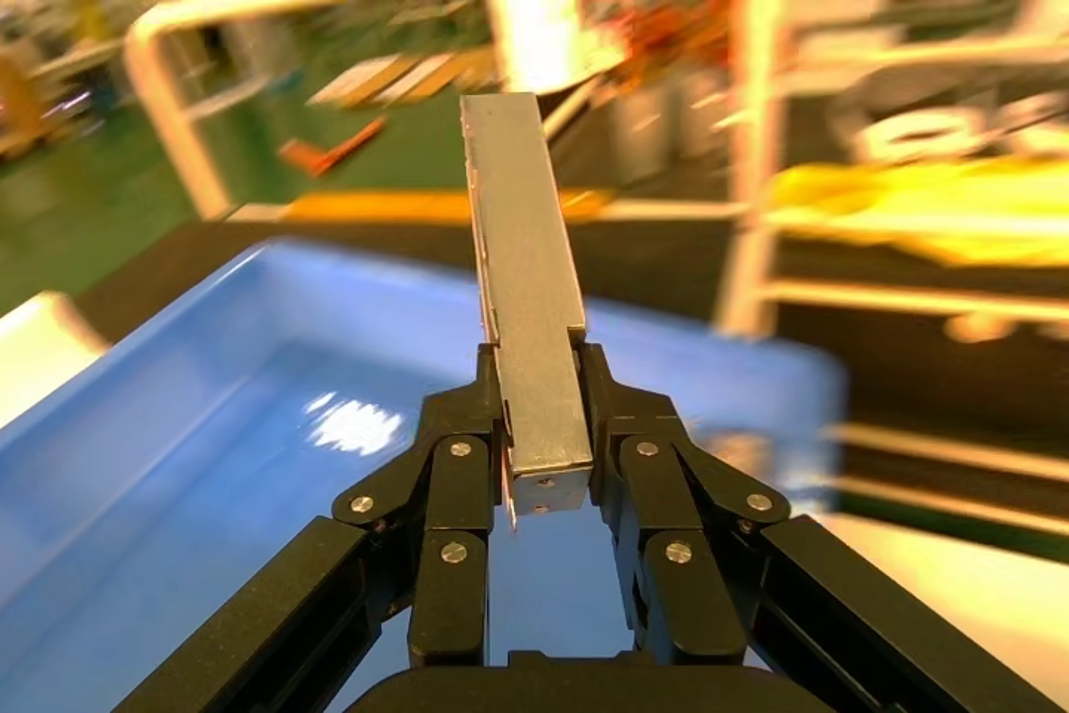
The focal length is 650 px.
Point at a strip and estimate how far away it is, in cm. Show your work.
Pixel: (523, 268)
Edges: (482, 305), (579, 294)
Apparent span = √((579 - 482)² + (305 - 294)²) = 98 px
Physical span ≈ 2.5 cm
Depth = focal length · physical span / apparent span = 650 · 2.5 / 98 = 16.6 cm
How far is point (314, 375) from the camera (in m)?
0.424
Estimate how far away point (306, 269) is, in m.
0.422
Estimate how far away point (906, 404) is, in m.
1.086
